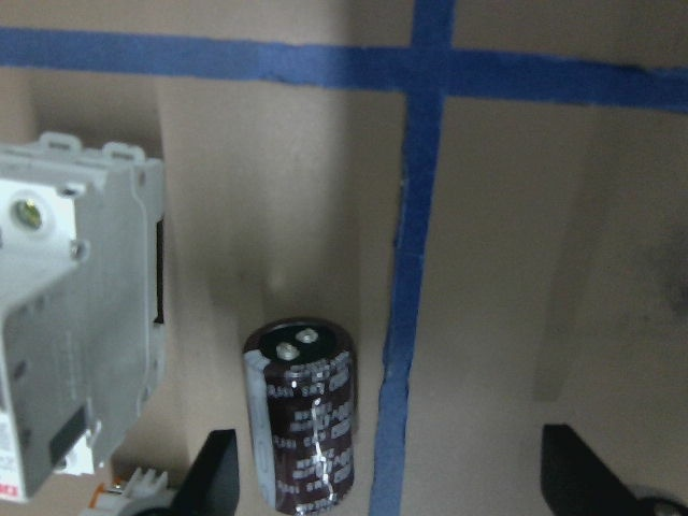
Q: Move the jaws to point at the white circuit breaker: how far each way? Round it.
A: Left 7 cm, then up 5 cm
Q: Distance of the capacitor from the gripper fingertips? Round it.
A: 4 cm
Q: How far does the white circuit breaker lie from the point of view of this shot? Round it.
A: 11 cm
